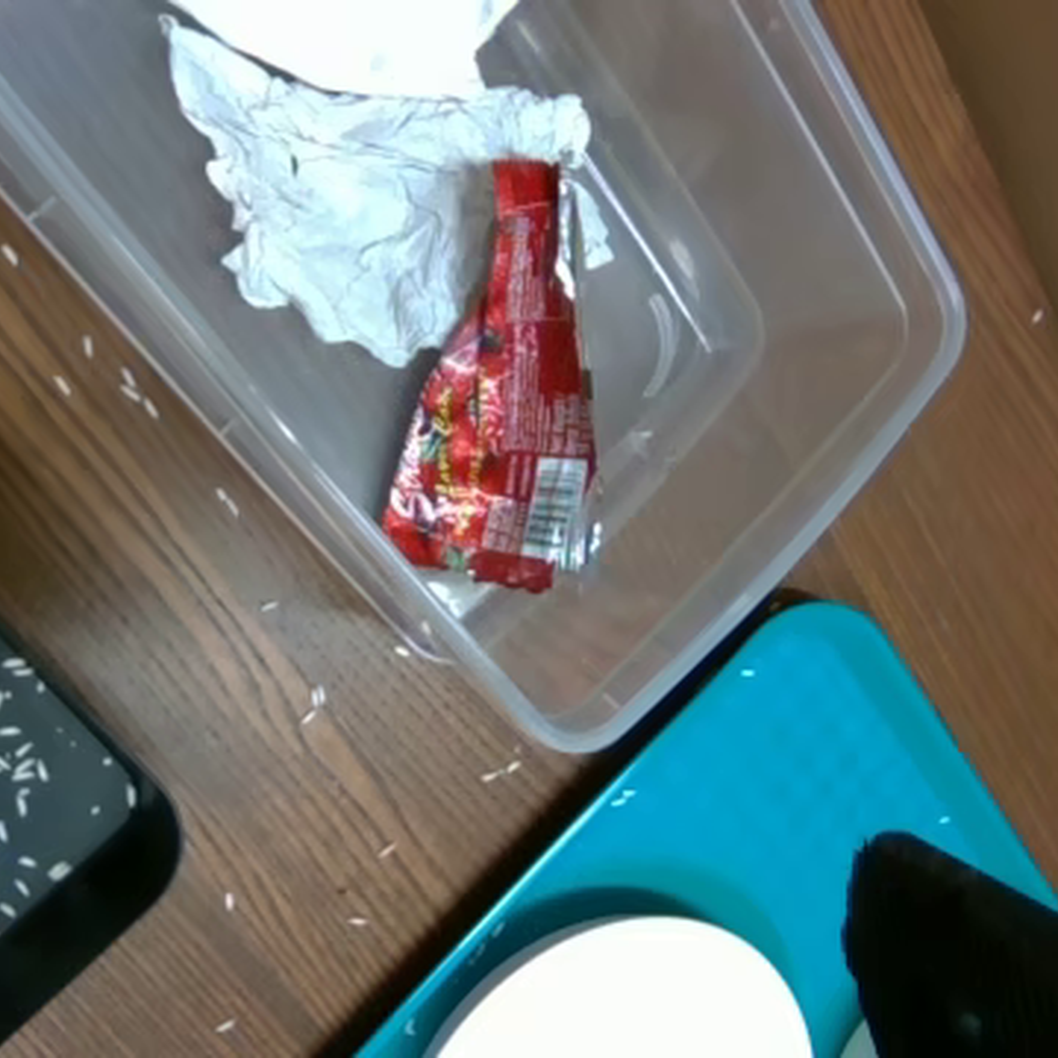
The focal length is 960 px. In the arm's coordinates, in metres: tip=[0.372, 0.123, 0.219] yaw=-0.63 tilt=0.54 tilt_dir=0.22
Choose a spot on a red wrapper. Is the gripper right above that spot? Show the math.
Red wrapper: pixel (495, 474)
Where the gripper would land: (133, 596)
Gap right in the picture ≈ 0.113 m
Gap up in the picture ≈ 0.040 m
Picture right, in the arm's axes = (cos(yaw), sin(yaw)) = (cos(-0.63), sin(-0.63)) = (0.808, -0.589)
Picture up, in the arm's axes = (-sin(yaw), cos(yaw)) = (0.589, 0.808)
Move = gap right · picture right + gap up · picture up = 0.113 · (0.808, -0.589) + 0.040 · (0.589, 0.808) = (0.115, -0.034) m
Target = tip + move = (0.372, 0.123) + (0.115, -0.034) = (0.487, 0.089) m
Distance to move = √(0.115² + (-0.034)²) = 0.120 m
Lined up (within 0.02 m)? 0.120 ≥ 0.02, so no
